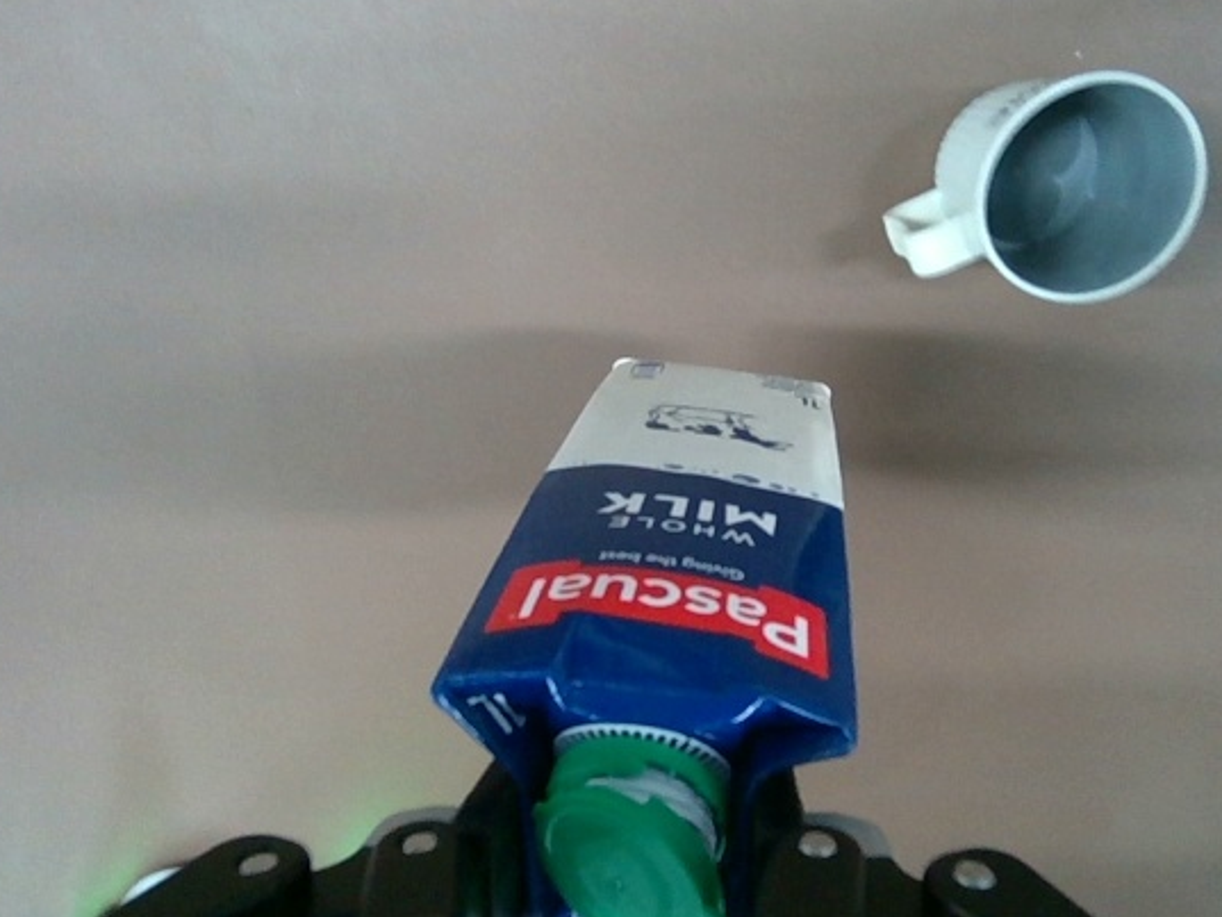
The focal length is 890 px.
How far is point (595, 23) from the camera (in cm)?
39.4
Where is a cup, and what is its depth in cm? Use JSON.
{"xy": [1070, 178], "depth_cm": 40.7}
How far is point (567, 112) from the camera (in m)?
0.41
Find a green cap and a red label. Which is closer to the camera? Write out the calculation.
Green cap: pixel (636, 870), depth ≈ 12.3 cm
Red label: pixel (772, 620), depth ≈ 14.5 cm
Comparison: 12.3 < 14.5
Answer: green cap
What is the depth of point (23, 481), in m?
0.50
